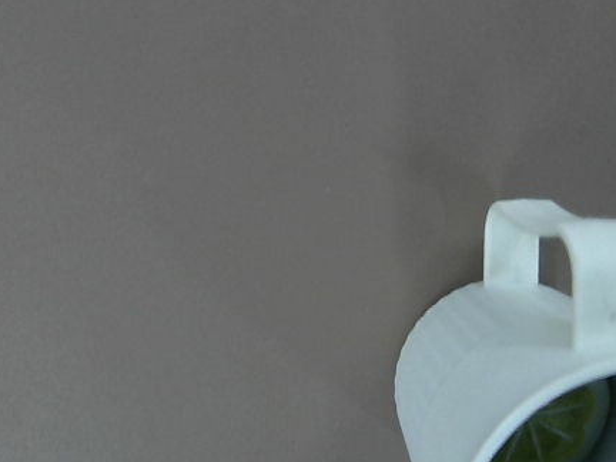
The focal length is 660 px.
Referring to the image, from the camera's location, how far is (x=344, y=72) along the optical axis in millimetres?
222

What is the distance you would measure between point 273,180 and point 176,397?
0.08 meters

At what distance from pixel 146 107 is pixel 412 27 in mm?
93

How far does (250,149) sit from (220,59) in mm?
31

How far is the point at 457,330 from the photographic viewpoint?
19.9 centimetres

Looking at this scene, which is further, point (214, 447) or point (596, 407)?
point (214, 447)

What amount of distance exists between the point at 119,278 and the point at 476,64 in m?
0.14

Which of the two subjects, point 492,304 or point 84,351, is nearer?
point 492,304

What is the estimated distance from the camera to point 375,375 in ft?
0.77

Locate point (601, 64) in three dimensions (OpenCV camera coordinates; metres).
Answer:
(0.100, -0.057, 0.223)

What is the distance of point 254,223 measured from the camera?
0.23 m

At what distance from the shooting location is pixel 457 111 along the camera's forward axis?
0.736 feet

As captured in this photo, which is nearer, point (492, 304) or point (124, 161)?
point (492, 304)

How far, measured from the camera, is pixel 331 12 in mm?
219

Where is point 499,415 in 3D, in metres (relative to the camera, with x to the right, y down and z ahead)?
(0.043, 0.042, 0.148)

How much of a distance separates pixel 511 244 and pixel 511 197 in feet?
0.07

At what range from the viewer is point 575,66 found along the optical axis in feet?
0.73

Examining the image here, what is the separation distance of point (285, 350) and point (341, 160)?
0.07 m

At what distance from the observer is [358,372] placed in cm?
23.6

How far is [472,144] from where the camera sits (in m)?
0.23

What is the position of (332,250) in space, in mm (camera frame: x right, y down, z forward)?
(9, 7, 229)
